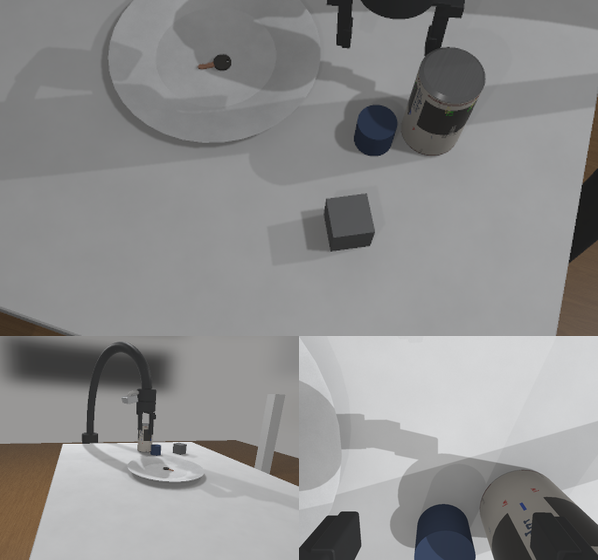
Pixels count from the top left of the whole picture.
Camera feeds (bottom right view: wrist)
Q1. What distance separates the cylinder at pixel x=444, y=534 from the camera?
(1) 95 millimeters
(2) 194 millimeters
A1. 2

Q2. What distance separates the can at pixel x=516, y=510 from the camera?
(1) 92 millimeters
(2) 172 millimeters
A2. 2

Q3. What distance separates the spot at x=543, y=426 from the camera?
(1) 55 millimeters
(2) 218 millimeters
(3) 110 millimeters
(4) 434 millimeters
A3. 2

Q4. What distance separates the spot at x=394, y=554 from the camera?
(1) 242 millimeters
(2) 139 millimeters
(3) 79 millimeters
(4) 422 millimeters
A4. 1

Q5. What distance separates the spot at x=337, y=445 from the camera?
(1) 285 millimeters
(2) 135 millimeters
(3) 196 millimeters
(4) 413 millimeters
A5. 3

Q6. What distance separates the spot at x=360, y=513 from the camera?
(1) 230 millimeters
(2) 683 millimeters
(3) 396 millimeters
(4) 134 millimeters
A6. 1

